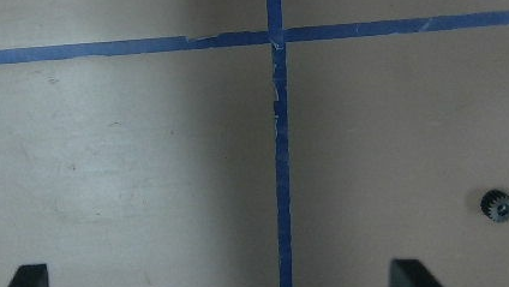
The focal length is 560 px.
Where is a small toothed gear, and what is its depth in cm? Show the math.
Location: (498, 207)
Opposite edges: (487, 216), (508, 195)
Apparent size = sqrt((508 - 487)**2 + (216 - 195)**2) = 30 px
Actual size ~ 2.2 cm
Depth = focal length * actual size / apparent size = 560 * 2.2 / 30 = 41.1 cm
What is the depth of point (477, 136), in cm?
40.5
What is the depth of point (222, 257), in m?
0.423
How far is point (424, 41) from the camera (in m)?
0.390
